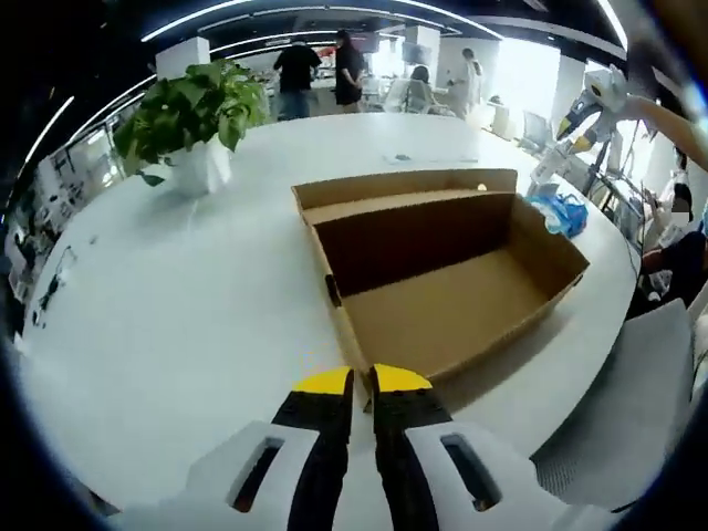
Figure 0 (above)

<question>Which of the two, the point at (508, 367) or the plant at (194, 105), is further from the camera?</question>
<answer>the plant at (194, 105)</answer>
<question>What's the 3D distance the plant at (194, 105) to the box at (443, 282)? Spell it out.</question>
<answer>four hundred fifty-five millimetres</answer>
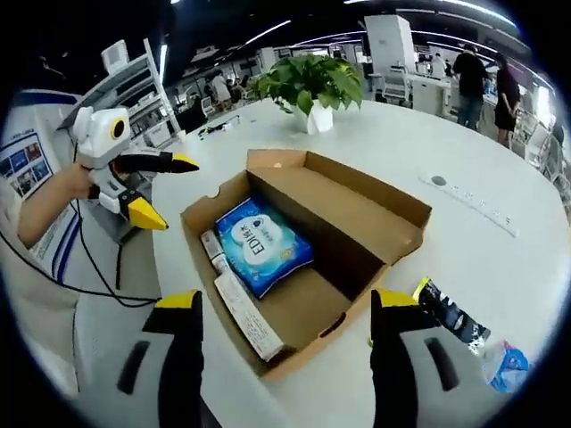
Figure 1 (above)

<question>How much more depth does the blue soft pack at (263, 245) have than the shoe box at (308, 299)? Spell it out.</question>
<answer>forty-six millimetres</answer>
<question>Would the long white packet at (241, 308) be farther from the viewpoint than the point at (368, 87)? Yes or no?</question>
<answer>no</answer>
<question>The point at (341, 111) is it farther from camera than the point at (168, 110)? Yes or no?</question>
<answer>no</answer>
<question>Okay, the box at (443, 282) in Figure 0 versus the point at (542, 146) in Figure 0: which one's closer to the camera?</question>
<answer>the box at (443, 282) in Figure 0</answer>
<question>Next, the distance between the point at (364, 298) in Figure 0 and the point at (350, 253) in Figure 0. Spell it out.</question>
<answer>fifty-three millimetres</answer>
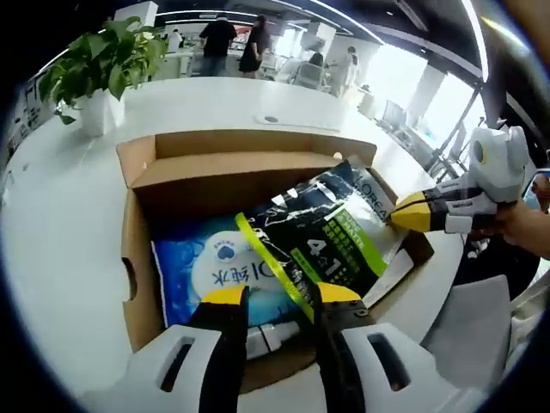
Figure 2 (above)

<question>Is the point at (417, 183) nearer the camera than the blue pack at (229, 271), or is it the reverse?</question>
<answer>the blue pack at (229, 271)</answer>
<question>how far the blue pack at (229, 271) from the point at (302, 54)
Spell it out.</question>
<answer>four thousand eight millimetres</answer>
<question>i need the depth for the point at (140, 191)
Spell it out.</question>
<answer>one hundred sixteen millimetres</answer>
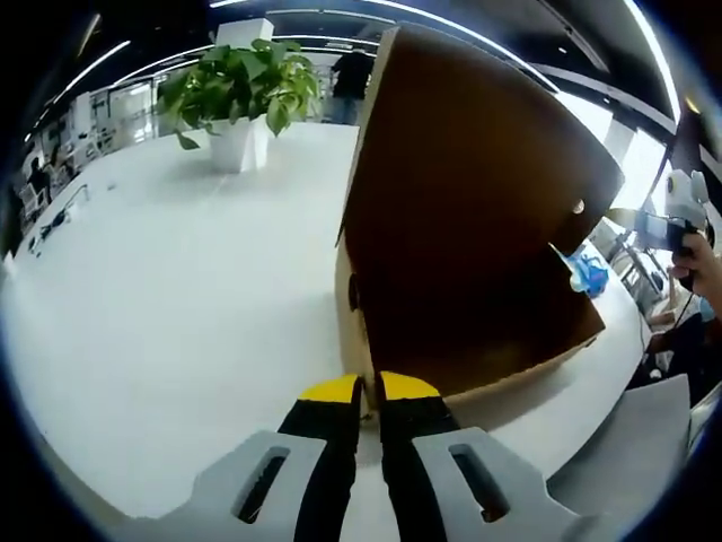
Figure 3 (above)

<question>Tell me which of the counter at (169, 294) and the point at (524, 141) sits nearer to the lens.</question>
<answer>the point at (524, 141)</answer>
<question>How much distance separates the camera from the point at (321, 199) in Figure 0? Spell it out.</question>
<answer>three hundred forty-five millimetres</answer>
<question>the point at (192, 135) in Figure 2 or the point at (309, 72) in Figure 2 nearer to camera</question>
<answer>the point at (192, 135) in Figure 2</answer>
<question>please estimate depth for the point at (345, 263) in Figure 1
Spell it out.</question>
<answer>two hundred twelve millimetres</answer>
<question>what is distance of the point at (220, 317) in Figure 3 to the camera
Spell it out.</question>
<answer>two hundred six millimetres</answer>
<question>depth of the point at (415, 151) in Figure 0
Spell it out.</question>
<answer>five hundred eighty millimetres</answer>
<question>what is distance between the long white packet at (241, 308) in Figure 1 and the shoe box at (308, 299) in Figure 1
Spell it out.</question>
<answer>ninety-five millimetres</answer>
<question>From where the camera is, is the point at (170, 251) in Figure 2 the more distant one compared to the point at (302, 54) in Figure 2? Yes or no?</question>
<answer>no</answer>
